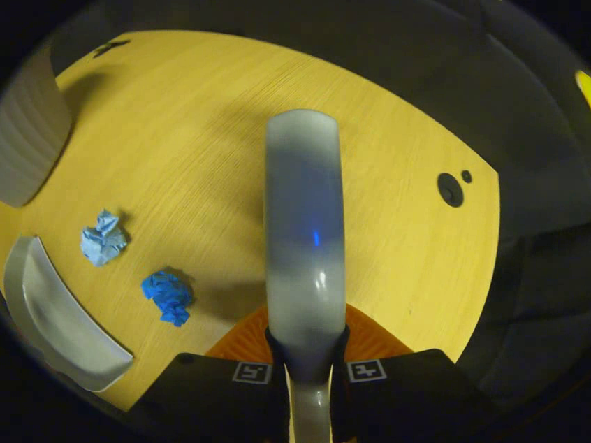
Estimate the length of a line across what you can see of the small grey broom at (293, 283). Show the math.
Physical span ≈ 3.7 cm
Edge pixels: (266, 285), (345, 282)
Apparent span = √((345 - 266)² + (285 - 282)²) = 79 px
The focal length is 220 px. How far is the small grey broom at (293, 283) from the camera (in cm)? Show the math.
Distance = focal length × physical span / apparent span = 220 × 3.7 / 79 = 10.3 cm
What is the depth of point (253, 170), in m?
0.211
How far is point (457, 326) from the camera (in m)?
0.217
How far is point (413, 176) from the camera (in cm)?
26.1
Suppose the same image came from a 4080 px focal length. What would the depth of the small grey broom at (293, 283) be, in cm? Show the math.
Distance = focal length × physical span / apparent span = 4080 × 3.7 / 79 = 191.1 cm
